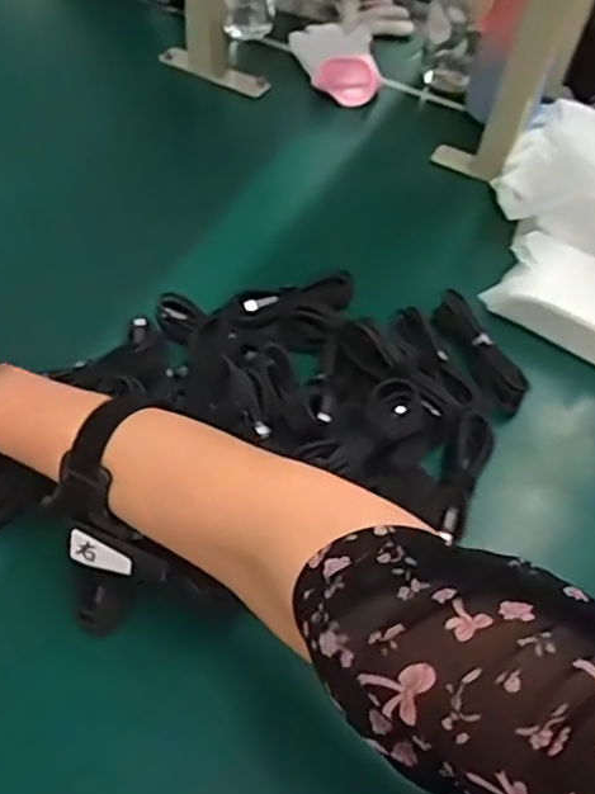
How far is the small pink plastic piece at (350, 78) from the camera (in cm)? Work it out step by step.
Edges: (311, 81), (380, 81)
True size ~ 7.1 cm
Size in pixels = 380 - 311 = 69 px
Focal length ~ 740 px
Distance from the camera = focal length * true size / size in pixels = 740 * 7.1 / 69 = 76.1 cm
